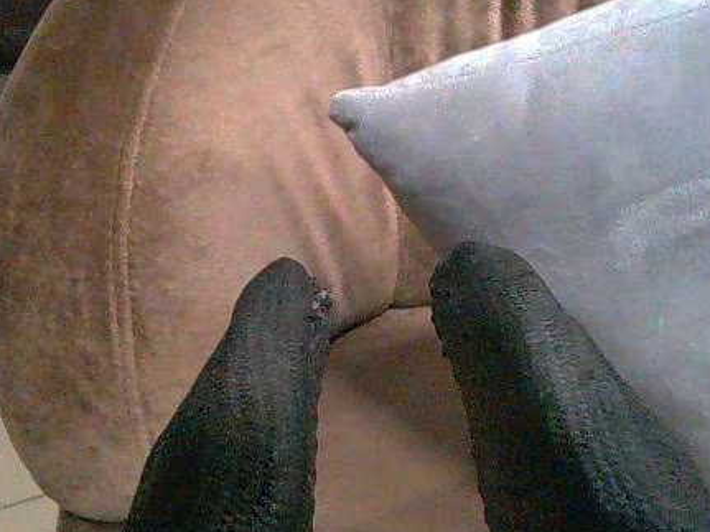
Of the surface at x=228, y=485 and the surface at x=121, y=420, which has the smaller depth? The surface at x=228, y=485 sits closer.
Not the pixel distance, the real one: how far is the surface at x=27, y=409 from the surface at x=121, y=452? It's about 53 mm.
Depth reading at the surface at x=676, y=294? That's 257 mm.
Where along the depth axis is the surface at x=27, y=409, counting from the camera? That's 334 mm.
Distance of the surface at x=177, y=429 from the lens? Depth: 68 mm.
